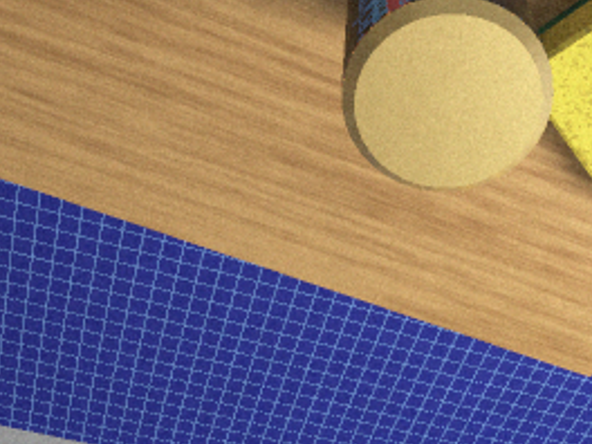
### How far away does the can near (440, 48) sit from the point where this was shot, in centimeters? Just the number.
27

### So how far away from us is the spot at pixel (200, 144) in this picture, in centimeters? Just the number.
44

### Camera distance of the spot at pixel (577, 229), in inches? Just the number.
17

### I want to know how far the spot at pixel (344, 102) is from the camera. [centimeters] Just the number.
29

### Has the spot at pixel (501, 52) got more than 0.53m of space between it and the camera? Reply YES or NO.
NO

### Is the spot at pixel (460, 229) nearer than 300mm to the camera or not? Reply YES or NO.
NO

